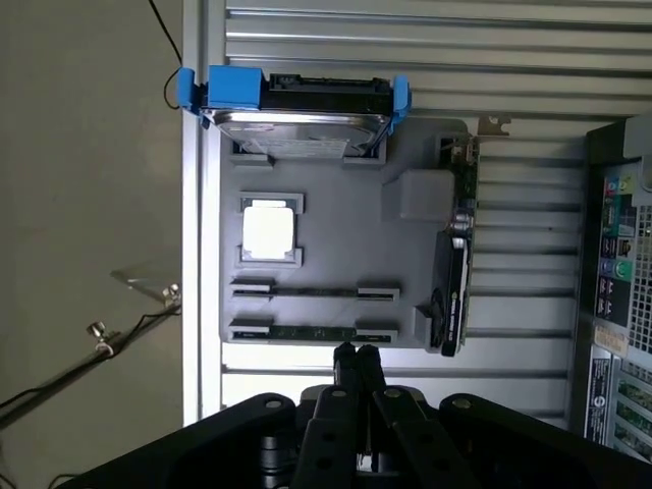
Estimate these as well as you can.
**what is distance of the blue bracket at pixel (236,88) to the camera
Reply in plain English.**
The distance from the camera to the blue bracket at pixel (236,88) is 197 mm.

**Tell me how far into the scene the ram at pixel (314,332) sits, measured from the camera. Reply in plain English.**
Relative to the camera, the ram at pixel (314,332) sits at a depth of 352 mm.

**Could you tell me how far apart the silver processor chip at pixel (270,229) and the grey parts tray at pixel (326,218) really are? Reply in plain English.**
The segment joining the silver processor chip at pixel (270,229) and the grey parts tray at pixel (326,218) has a length of 50 mm.

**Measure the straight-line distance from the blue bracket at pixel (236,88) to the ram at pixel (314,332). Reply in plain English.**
The straight-line distance between the blue bracket at pixel (236,88) and the ram at pixel (314,332) is 220 mm.

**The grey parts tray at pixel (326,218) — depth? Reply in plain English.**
The distance between the lens and the grey parts tray at pixel (326,218) is 353 mm.

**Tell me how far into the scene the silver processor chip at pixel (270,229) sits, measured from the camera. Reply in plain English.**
The camera's distance to the silver processor chip at pixel (270,229) comes out to 340 mm.

